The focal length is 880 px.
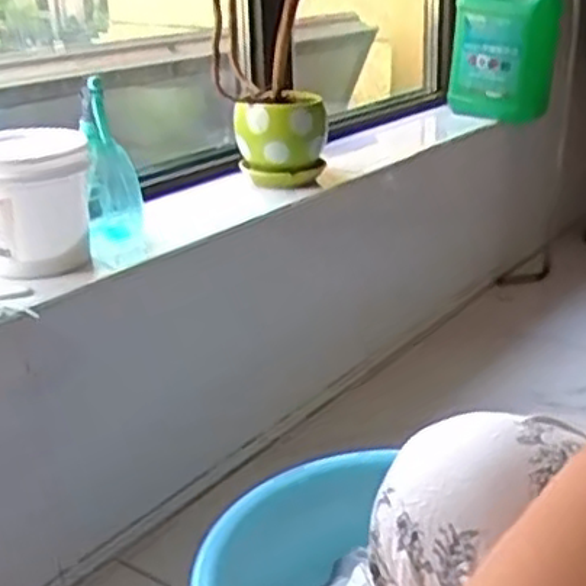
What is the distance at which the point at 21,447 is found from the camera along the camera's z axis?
995 millimetres

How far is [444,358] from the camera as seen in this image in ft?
4.891

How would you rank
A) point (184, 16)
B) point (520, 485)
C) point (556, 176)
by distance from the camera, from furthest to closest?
point (184, 16), point (556, 176), point (520, 485)

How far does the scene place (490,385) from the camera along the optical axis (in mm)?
1414

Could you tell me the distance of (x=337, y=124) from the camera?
1.458 meters

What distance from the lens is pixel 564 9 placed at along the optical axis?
154.2cm

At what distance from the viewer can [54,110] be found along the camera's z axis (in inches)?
48.86

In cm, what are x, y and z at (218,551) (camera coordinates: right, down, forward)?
(-6.8, 23.8, 81.8)

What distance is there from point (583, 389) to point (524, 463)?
1035 mm

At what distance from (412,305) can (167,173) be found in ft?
1.626

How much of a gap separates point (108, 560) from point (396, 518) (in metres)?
0.684

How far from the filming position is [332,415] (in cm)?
130.5

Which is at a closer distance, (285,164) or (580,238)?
(285,164)

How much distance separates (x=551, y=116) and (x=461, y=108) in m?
0.179

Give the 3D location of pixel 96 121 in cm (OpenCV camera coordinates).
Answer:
(-20.1, -17.7, 91.9)

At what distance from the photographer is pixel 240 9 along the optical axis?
1.185 m

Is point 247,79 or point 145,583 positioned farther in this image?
point 247,79

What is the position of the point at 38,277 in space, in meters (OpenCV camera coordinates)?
(-0.255, -0.015, 0.908)

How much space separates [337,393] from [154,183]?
0.407 meters

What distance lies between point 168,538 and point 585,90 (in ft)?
4.013

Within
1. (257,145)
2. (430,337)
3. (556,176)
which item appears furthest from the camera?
(556,176)

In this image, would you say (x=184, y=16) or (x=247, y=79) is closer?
(x=247, y=79)

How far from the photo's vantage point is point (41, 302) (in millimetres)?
876
